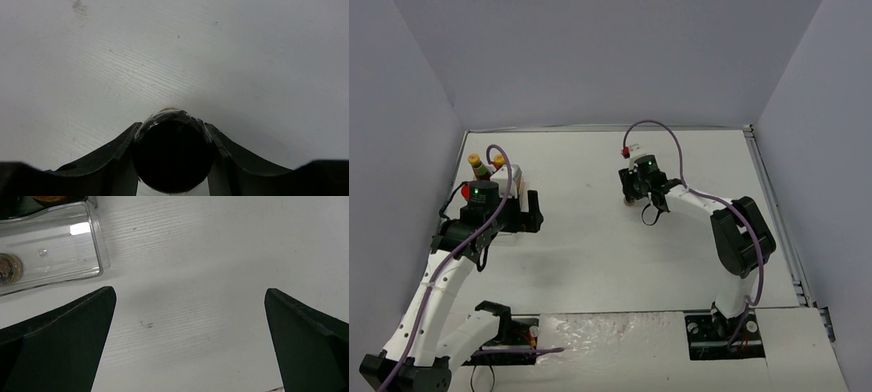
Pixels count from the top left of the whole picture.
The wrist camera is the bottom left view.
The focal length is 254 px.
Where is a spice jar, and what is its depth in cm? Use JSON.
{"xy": [4, 271], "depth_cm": 27.8}
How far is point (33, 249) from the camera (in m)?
0.312
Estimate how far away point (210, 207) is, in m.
0.347
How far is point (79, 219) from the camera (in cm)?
31.9
